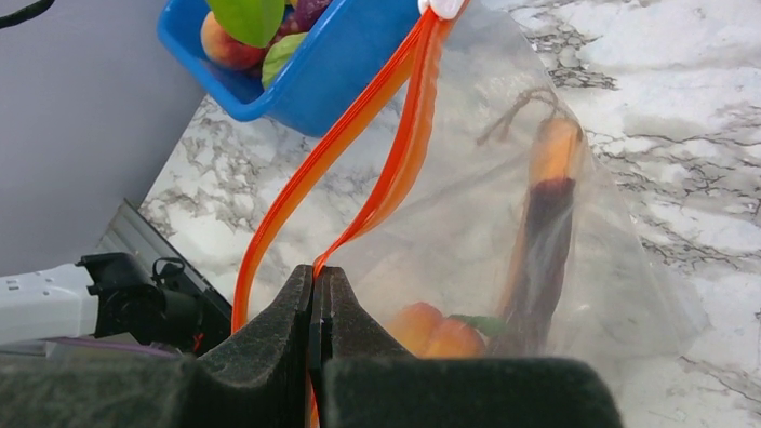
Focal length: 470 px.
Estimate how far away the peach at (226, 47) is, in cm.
55.8
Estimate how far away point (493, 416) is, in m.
0.031
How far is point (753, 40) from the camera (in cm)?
35.3
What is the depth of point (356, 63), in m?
0.512
